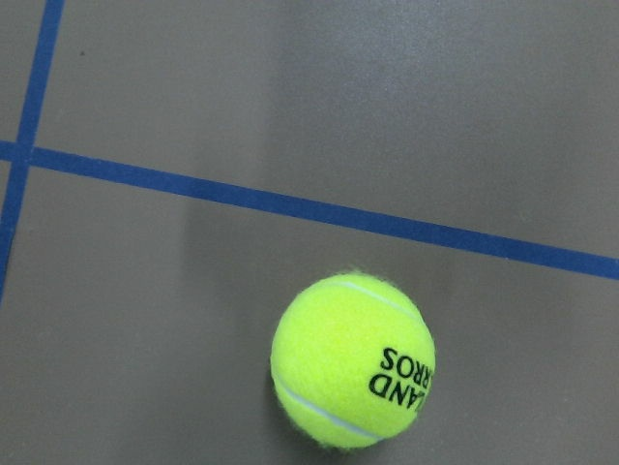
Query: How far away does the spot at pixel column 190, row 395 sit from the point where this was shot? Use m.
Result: 0.229
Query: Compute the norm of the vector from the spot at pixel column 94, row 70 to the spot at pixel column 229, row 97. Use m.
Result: 0.073
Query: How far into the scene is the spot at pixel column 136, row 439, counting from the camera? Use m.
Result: 0.230
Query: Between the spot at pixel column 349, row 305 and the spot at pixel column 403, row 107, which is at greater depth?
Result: spot at pixel column 403, row 107
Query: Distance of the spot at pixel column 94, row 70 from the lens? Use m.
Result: 0.232
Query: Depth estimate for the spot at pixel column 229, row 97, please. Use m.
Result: 0.229
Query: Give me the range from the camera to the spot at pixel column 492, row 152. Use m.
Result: 0.223
